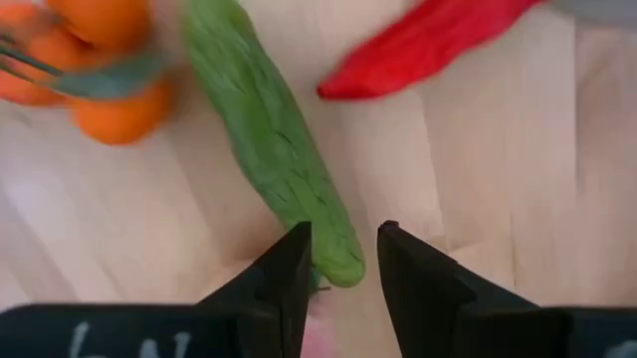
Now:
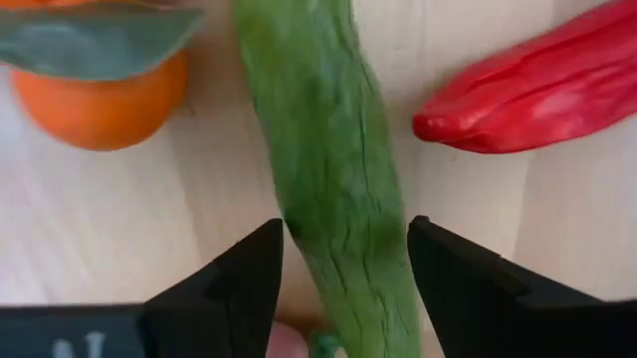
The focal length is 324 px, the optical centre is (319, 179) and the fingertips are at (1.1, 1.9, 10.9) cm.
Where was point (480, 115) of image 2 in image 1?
[355, 78]
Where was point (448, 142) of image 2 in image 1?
[342, 99]
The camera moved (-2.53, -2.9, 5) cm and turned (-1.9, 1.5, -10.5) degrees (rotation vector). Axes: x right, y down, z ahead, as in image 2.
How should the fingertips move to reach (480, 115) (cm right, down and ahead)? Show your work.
In image 1: (355, 78)
Lens distortion: small
Corrected for the turn = (355, 78) rotated by (1.9, -1.5, 10.5) degrees = (366, 74)
Shift in x = 366 - 480 = -114 px
Pixels from centre = 366 - 319 = 47 px
Depth = (focal length · move right - pixels from centre · move ahead) / shift = (324 · (-2.53) - 47 · 5) / (-114) = (-819.72 - 235) / (-114) = -1054.72 / (-114) = 9.3 cm
Right of the camera = (x - centre x) · depth / focal length = (480 - 319) · 9.3 / 324 = 4.6 cm
Down from the camera = (y - centre y) · depth / focal length = (115 - 179) · 9.3 / 324 = -1.8 cm
From the fingertips = (right, down, depth) - fingertips = (4.6, -1.8, 9.3) - (1.1, 1.9, 10.9) = (3.5, -3.7, -1.6) cm
Between the fingers? no
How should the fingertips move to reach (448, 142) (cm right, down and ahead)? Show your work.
In image 1: (342, 99)
Lens distortion: small
Corrected for the turn = (342, 99) rotated by (1.9, -1.5, 10.5) degrees = (349, 93)
Shift in x = 349 - 448 = -99 px
Pixels from centre = 349 - 319 = 30 px
Depth = (focal length · move right - pixels from centre · move ahead) / shift = (324 · (-2.53) - 30 · 5) / (-99) = (-819.72 - 150) / (-99) = -969.72 / (-99) = 9.8 cm
Right of the camera = (x - centre x) · depth / focal length = (448 - 319) · 9.8 / 324 = 3.9 cm
Down from the camera = (y - centre y) · depth / focal length = (142 - 179) · 9.8 / 324 = -1.1 cm
From the fingertips = (right, down, depth) - fingertips = (3.9, -1.1, 9.8) - (1.1, 1.9, 10.9) = (2.8, -3.0, -1.1) cm
Between the fingers? no
